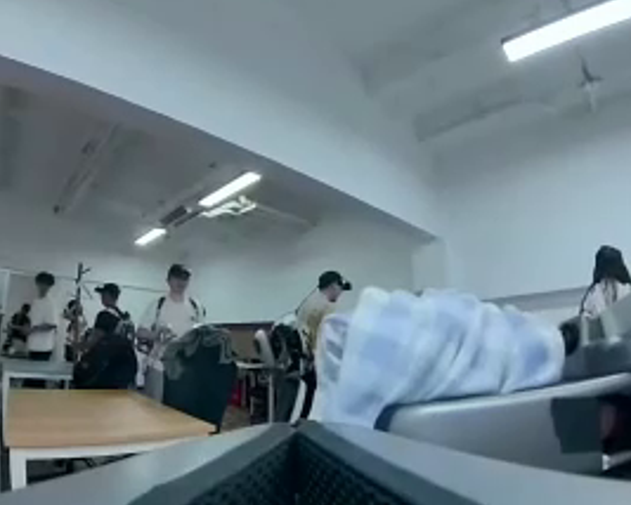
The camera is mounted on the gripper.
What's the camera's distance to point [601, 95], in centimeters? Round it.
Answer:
~256 centimeters
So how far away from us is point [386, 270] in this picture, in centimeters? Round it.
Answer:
~398 centimeters
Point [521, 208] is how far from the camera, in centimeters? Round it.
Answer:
~303 centimeters
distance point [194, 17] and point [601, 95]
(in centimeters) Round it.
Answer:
~332 centimeters
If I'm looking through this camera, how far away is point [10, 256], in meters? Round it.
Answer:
~4.59 meters
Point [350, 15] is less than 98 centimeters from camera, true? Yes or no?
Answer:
No
